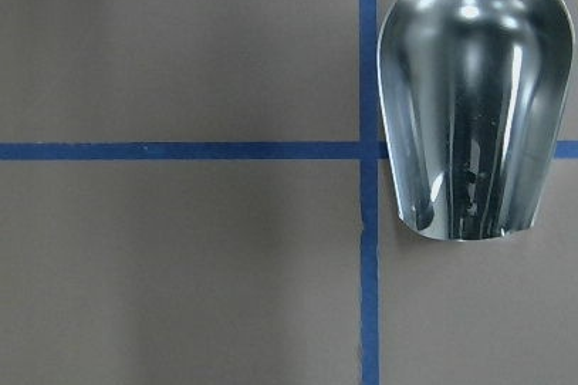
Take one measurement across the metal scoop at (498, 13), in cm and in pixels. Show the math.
Physical size: about 8.7 cm
Edge pixels: (388, 13), (567, 13)
Apparent size = 567 - 388 = 179 px
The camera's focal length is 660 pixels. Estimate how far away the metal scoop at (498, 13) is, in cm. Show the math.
Distance = focal length * physical size / apparent size = 660 * 8.7 / 179 = 32.1 cm
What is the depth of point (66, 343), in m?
0.37
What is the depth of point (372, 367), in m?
0.36
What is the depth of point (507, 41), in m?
0.33
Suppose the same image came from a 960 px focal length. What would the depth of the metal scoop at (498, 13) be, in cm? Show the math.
Distance = focal length * physical size / apparent size = 960 * 8.7 / 179 = 46.7 cm
